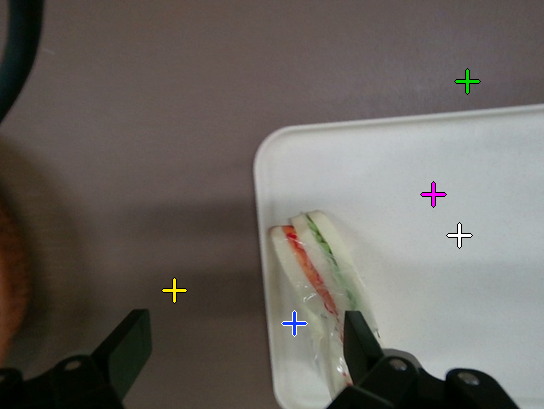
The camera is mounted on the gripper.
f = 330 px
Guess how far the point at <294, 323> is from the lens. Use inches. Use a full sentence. The camera's distance to the point at <294, 323> comes out to 11.8 in.
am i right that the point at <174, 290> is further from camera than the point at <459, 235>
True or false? true
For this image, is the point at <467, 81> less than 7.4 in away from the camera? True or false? false
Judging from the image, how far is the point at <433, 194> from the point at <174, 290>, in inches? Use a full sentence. distance from the point at <433, 194> to the point at <174, 290> is roughly 9.7 in
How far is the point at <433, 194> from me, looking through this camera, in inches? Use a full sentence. Looking through the camera, the point at <433, 194> is about 10.5 in away.
